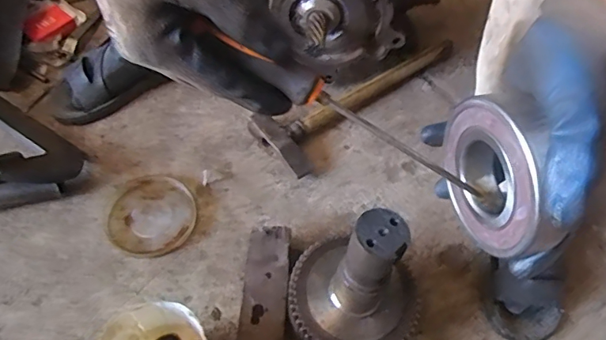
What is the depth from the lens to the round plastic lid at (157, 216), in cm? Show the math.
Opposite edges: (107, 216), (197, 216)
True span parallel to the image plane ≈ 12.0 cm
Apparent span = 197 - 107 = 90 px
Focal length ≈ 480 px
Depth = focal length · true span / apparent span = 480 · 12.0 / 90 = 64.0 cm
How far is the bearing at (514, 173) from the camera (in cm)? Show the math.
Opposite edges: (480, 95), (518, 256)
True span parallel to the image plane ≈ 10.9 cm
Apparent span = √((518 - 480)² + (256 - 95)²) = 165 px
Depth = focal length · true span / apparent span = 480 · 10.9 / 165 = 31.7 cm
